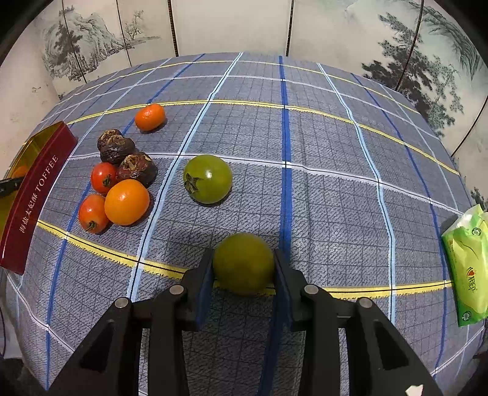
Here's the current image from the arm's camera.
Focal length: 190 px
1. To end up at the orange tomato at pixel column 127, row 199, should the green fruit at pixel column 207, row 176 be nudged left or right?
Left
2. With the gripper camera view in mind, would the green fruit at pixel column 207, row 176 be wider than 3 in? Write 1 for yes and 0 for no.
0
